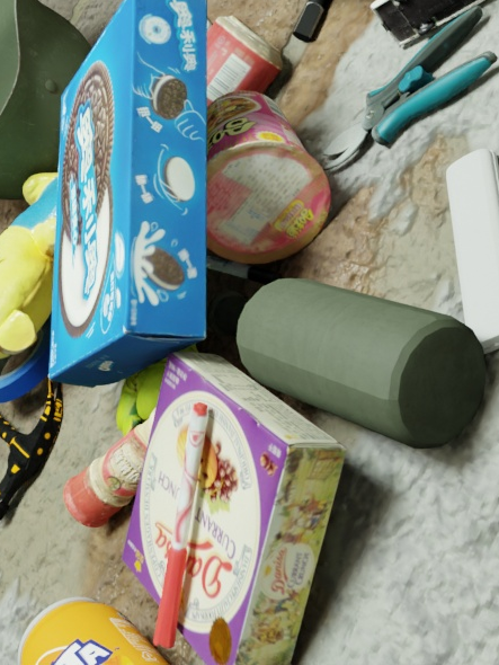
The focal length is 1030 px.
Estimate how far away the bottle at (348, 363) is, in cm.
61.3
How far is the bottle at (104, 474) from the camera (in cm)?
73.3
